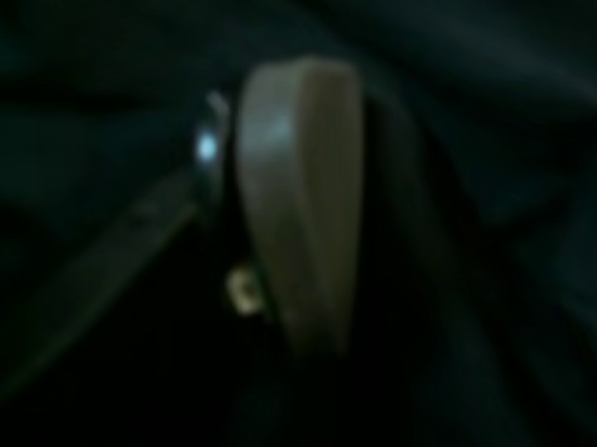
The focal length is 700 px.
i need the depth for pixel [41, 75]
Give it in inches. No need to be exact.

Close to 5 inches.

Is it more than 10 inches from the camera to pixel [56, 182]? Write 1 for yes and 0 for no.

0

Pixel [327, 307] vs pixel [157, 118]: is the first one farther from the camera? Write 1 for yes and 0 for no.

0

Less than 2 inches from the camera: is that where pixel [415, 51] is? Write 1 for yes and 0 for no.

0

the camera and pixel [491, 81] less than 8 inches apart? Write 1 for yes and 0 for no.

1

Camera distance of pixel [25, 185]? Give it in inches. No need to be exact.

Its depth is about 5 inches.

